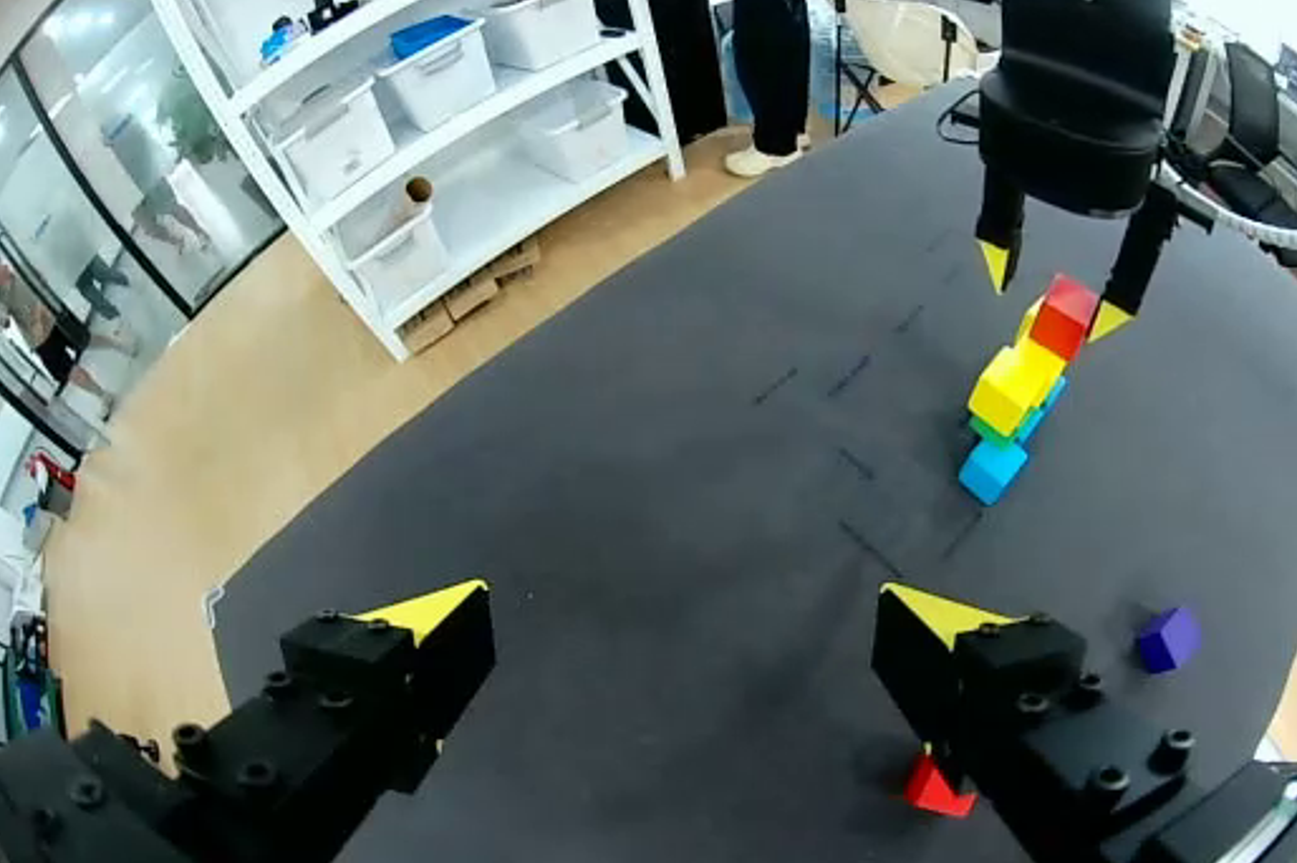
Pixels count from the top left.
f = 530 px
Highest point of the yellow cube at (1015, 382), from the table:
3.5 inches.
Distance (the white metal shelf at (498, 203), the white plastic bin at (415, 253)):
14.3 inches.
